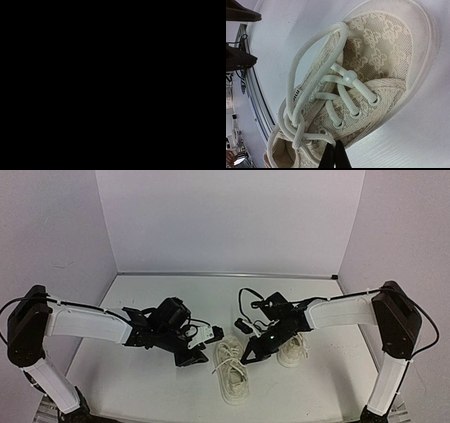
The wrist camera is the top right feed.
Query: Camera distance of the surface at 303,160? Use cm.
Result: about 9.7 cm
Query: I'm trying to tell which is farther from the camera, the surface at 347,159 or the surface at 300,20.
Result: the surface at 300,20
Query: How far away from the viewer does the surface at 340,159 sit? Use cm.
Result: about 6.6 cm
